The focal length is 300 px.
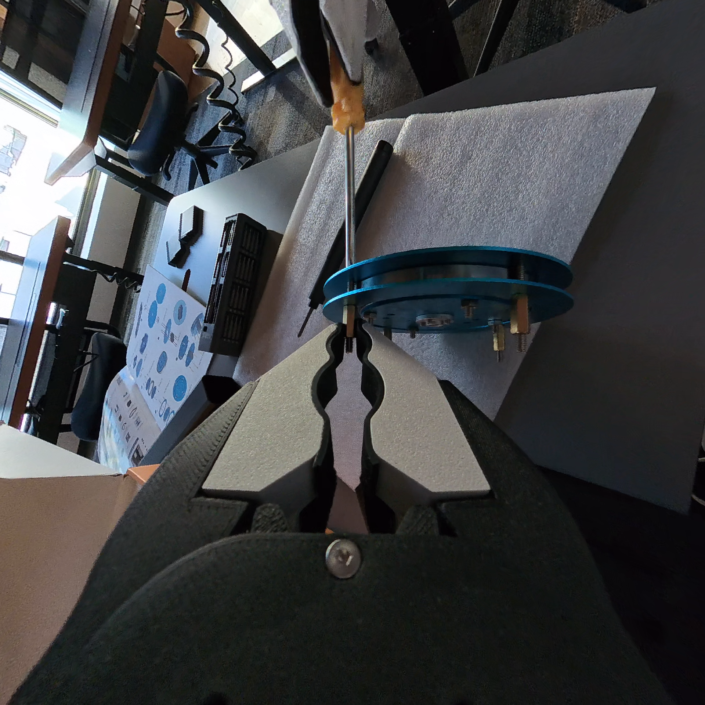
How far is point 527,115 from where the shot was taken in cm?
20.6

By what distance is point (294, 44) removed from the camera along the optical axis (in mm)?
145

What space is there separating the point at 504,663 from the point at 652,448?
6.66 inches

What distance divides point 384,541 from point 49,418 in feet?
5.047

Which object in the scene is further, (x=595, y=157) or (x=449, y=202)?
(x=449, y=202)

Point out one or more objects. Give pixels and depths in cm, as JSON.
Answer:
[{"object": "threaded stud", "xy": [349, 329], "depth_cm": 13.2}, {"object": "black bit case", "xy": [232, 286], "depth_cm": 35.1}]

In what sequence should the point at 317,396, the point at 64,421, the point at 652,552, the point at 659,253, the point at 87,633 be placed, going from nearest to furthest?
the point at 87,633
the point at 317,396
the point at 652,552
the point at 659,253
the point at 64,421

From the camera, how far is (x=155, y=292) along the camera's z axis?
52.3 cm

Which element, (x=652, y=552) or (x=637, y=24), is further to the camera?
(x=637, y=24)

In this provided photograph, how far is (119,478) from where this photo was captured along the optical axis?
0.314 meters

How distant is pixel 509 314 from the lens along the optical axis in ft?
0.426

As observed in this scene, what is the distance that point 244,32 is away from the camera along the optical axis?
1.608 meters

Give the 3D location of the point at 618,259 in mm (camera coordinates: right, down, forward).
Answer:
(150, -53, 167)

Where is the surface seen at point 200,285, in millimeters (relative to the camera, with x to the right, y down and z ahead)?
(-237, -104, 462)

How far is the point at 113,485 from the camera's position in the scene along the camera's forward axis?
0.311 metres

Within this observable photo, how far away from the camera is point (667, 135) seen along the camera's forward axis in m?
0.162

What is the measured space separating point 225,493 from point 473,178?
255mm

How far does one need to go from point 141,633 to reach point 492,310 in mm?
138
